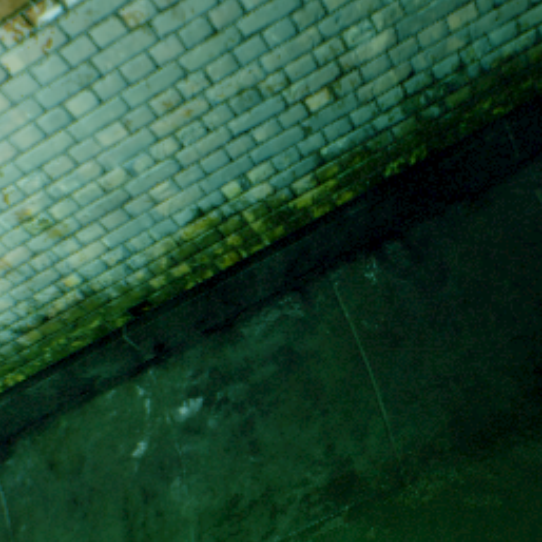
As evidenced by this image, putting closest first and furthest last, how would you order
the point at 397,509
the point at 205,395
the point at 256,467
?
the point at 397,509 < the point at 256,467 < the point at 205,395

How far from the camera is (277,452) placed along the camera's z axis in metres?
3.71

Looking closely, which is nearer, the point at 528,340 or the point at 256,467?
the point at 528,340

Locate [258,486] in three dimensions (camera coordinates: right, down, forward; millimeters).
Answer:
(-60, 1190, 3661)

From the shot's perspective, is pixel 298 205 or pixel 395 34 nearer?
pixel 395 34

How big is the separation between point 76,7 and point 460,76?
5.78ft

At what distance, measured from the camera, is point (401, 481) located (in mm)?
3184

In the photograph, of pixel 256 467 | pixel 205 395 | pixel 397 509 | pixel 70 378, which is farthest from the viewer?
pixel 70 378

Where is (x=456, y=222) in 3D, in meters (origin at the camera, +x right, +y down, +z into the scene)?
(1.04, -0.26, 3.71)

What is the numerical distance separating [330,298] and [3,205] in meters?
1.70

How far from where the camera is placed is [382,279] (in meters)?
3.81

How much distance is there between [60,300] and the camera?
4169mm

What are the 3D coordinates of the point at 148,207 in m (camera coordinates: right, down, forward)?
(-0.60, -0.30, 3.83)

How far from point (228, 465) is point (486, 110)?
2.42m

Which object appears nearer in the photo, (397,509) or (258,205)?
(397,509)

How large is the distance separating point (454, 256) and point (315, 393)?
1.10m

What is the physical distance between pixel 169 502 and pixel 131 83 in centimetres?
223

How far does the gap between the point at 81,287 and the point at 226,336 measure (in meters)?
0.83

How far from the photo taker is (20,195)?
12.2ft

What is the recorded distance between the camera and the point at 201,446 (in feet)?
13.1

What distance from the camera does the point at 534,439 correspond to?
10.00 ft

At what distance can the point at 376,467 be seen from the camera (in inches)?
131

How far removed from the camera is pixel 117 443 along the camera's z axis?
429cm
